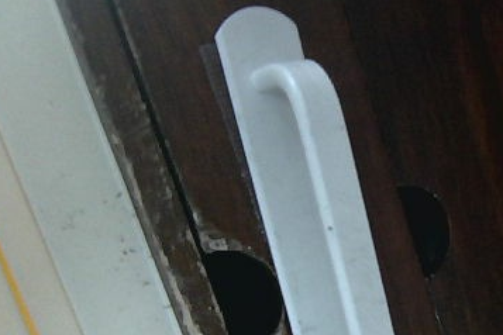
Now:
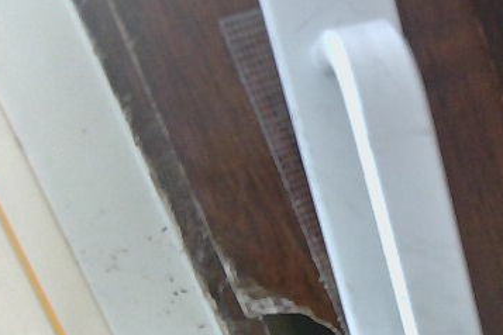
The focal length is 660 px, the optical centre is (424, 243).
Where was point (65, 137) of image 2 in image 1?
[34, 106]
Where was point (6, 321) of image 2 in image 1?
out of view
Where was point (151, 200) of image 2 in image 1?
[110, 169]
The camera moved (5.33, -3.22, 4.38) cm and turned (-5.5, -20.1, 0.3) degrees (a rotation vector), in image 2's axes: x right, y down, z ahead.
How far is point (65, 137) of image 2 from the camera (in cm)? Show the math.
Match in image 1: (34, 106)
Lens distortion: small
With the camera's turn undone = (34, 106) rotated by (5.5, 20.1, -0.3) degrees = (296, 61)
Disparity in x = 296 − 65 = 231 px
Pixels from centre = 296 − 424 = -128 px
Depth = (focal length × move right − pixels from centre × move ahead) / disparity = (660 × 5.33 − (-128) × 4.38) / 231 = (3517.8 − (-560.64)) / 231 = 4078.44 / 231 = 17.7 cm
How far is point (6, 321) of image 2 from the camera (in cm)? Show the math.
Match in image 1: out of view, so can't triangulate
Estimated depth ≈ 18.0 cm
